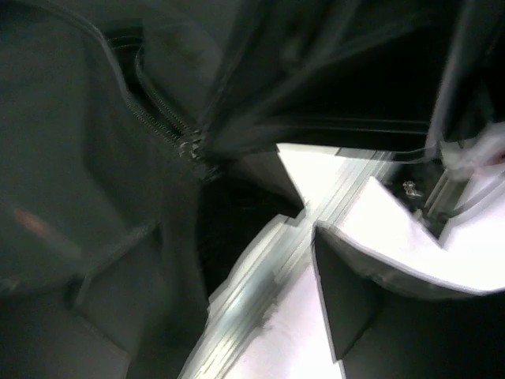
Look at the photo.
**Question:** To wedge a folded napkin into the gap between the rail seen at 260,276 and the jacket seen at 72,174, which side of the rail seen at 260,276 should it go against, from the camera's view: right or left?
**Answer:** left

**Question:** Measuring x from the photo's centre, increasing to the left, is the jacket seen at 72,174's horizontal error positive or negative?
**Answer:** positive

